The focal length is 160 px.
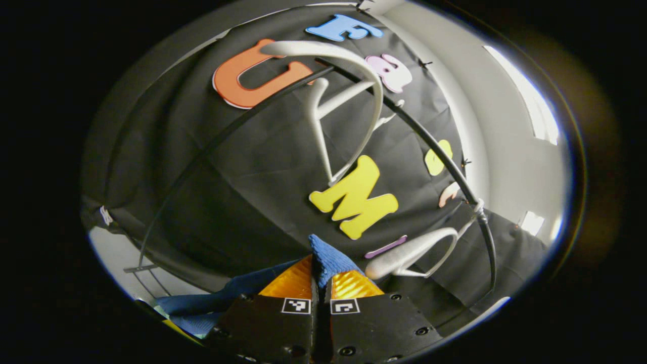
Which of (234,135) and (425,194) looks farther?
(425,194)

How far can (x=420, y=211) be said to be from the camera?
726mm

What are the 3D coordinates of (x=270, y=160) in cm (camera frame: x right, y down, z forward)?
(-14.9, -8.0, 45.6)

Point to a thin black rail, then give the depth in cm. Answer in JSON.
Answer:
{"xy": [440, 156], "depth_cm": 19.3}

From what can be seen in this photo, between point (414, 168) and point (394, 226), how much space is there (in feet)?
1.059

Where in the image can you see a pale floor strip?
(119, 257)

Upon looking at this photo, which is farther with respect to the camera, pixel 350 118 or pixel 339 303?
pixel 350 118

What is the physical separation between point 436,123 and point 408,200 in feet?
1.529

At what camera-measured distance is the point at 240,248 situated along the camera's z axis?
538mm

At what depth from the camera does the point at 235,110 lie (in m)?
0.366

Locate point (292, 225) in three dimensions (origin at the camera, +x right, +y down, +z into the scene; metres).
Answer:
(-0.101, 0.165, 0.545)

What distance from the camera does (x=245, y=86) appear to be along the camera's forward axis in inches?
14.27

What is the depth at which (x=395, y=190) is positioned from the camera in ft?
2.040

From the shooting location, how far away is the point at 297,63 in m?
0.368

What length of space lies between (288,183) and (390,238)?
589mm

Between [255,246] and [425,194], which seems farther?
[425,194]

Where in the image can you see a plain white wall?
(511, 166)

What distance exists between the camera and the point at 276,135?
0.438 meters

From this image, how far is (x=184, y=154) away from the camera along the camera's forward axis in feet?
1.207

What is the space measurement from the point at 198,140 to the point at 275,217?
37.9 centimetres
